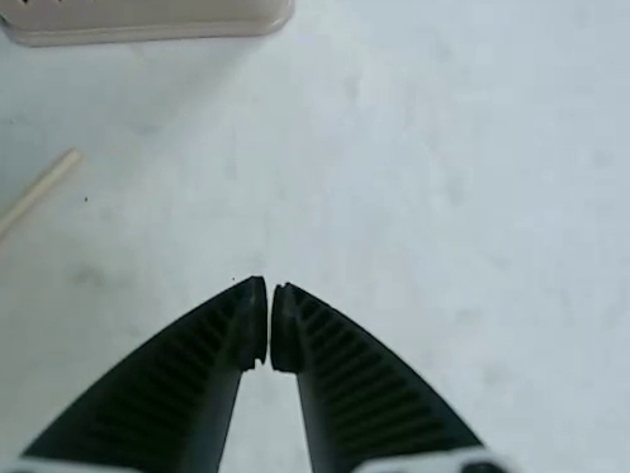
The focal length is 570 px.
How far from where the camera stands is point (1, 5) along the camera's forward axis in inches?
9.77

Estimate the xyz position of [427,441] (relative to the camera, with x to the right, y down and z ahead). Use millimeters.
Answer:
(17, 31, 87)

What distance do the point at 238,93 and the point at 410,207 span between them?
96mm

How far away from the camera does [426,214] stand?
249mm

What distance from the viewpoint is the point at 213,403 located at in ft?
0.329

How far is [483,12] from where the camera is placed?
273 millimetres

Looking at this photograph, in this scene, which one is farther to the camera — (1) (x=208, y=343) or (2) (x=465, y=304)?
(2) (x=465, y=304)

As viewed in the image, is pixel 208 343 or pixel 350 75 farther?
pixel 350 75

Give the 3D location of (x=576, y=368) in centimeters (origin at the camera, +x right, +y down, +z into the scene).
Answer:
(10.4, 5.2, 23.2)

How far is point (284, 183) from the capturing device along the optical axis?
255 mm

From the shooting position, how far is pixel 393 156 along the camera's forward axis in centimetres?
25.6

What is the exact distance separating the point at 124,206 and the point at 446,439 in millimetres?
203

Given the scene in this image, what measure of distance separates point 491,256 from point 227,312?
15.2 cm

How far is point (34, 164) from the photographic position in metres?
0.262

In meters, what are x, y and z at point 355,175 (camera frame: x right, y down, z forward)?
(0.018, -0.027, 0.255)

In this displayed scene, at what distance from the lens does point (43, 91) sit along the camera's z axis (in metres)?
0.271

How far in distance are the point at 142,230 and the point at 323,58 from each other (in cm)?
11.6

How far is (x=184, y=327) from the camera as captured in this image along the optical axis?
0.117 meters

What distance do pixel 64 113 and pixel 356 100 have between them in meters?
0.138

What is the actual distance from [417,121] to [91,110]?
15.2cm
